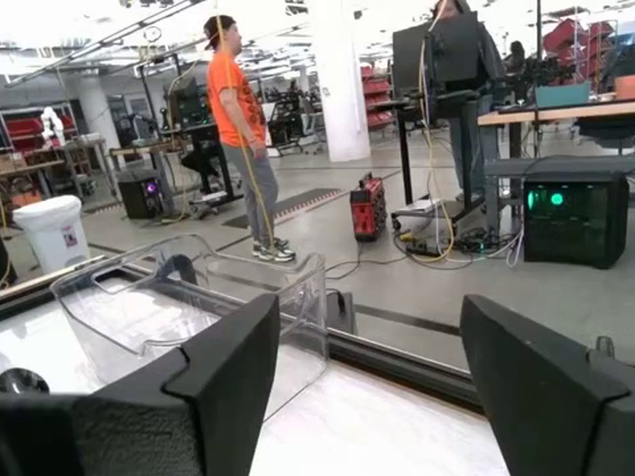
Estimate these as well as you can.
Taking the surface at column 509, row 220 as the closer one, how much farther is the surface at column 65, row 32? Tell me briefly. Answer: Depth difference is 5.3 ft.
Length of the straight line joining the surface at column 65, row 32 and the surface at column 509, row 220? Tell me briefly. Answer: About 15.8 ft.
How far away does the surface at column 131, row 70 sit from the point where this was shot? Tell me briefly. Answer: 16.1 ft, roughly.
Going by depth from the camera, is the surface at column 340, row 403 the nearer one relative to the surface at column 126, row 87? Reply YES or NO. Answer: YES
What depth would a depth sensor at the camera report for the surface at column 418, row 111? Tell me briefly. Answer: About 9.7 ft from the camera.
How far off is the surface at column 148, row 380 from whoever took this picture? Tell me briefly. Answer: I'd estimate 0.2 ft.
